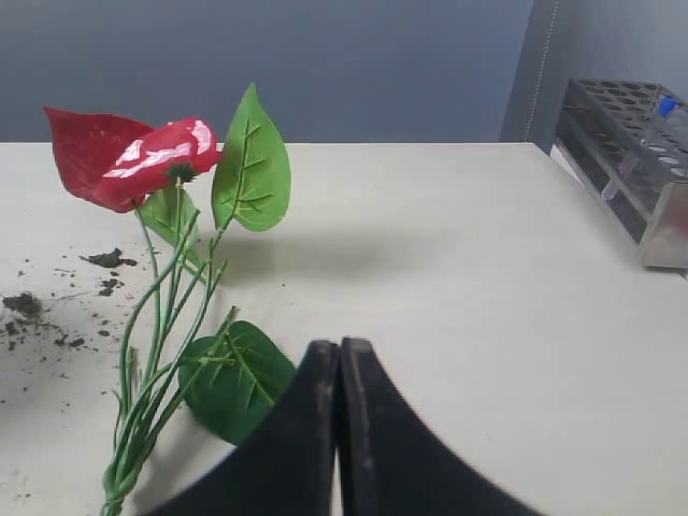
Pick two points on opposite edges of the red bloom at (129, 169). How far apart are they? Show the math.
True span ≈ 7.2 cm
Edges: (126, 211), (133, 120)
Apparent span = √((133 - 126)² + (211 - 120)²) = 91 px
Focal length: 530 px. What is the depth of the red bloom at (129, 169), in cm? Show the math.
Depth = focal length · true span / apparent span = 530 · 7.2 / 91 = 41.9 cm
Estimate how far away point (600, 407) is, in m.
0.35
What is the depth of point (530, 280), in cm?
46.1
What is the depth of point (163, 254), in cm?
46.6
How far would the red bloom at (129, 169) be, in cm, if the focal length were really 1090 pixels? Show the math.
Depth = focal length · true span / apparent span = 1090 · 7.2 / 91 = 86.2 cm
